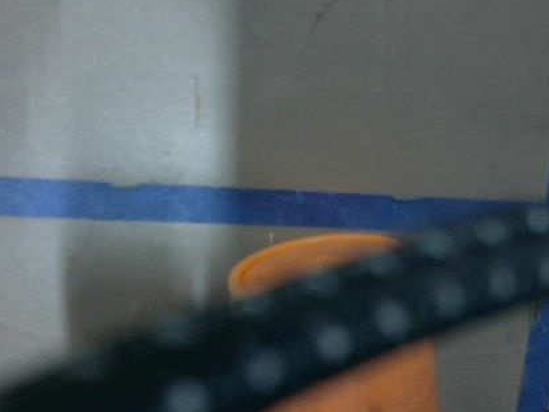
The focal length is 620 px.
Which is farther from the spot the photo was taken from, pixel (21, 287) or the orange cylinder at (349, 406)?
pixel (21, 287)

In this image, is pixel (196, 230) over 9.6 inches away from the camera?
no

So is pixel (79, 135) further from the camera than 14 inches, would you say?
no

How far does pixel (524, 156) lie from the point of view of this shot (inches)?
approximately 6.8 inches

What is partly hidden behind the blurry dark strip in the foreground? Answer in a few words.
An orange rounded object

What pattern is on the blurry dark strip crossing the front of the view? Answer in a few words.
Rows of pale dots

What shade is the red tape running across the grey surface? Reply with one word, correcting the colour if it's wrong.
Blue

